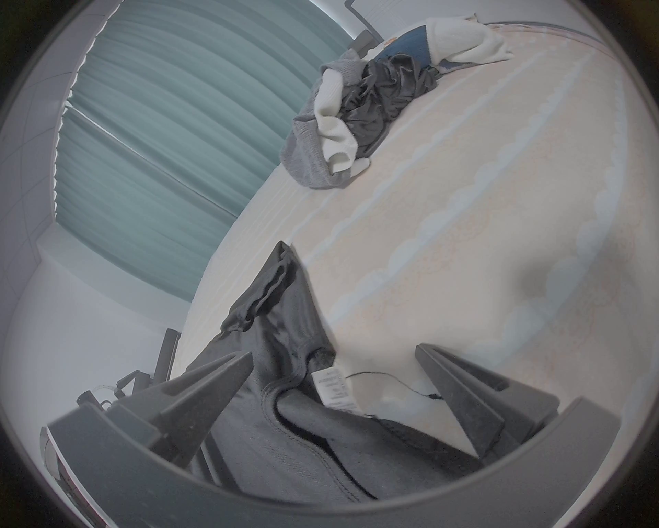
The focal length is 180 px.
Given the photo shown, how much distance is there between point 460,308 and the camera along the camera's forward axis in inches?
2.98

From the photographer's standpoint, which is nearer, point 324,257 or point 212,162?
point 324,257

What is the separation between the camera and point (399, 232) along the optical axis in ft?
0.414

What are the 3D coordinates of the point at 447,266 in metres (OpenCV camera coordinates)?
(0.068, 0.001, 0.090)

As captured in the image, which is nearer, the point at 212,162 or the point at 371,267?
the point at 371,267

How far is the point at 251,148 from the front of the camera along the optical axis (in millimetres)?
1157

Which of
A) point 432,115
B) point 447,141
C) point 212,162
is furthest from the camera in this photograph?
point 212,162

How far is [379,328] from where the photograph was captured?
10.3 cm

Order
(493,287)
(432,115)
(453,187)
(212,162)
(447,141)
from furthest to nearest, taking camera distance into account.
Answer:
(212,162)
(432,115)
(447,141)
(453,187)
(493,287)

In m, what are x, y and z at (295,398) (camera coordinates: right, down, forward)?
(-0.021, 0.083, 0.094)

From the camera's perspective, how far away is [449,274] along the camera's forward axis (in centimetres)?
8.7

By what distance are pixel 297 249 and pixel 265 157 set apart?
1370mm

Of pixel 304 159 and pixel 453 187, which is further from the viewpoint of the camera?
pixel 304 159

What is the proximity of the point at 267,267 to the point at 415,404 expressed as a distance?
8.33 inches

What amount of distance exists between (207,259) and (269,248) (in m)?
1.911

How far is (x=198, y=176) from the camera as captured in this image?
46.69 inches

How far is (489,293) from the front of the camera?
68mm

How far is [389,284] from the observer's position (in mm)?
113

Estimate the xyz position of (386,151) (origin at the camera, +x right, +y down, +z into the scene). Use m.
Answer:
(0.071, -0.137, 0.190)

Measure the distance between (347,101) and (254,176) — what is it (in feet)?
4.584

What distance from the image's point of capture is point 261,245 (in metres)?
0.356

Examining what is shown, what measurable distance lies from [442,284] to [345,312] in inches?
2.70

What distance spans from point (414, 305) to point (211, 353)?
1.165 ft
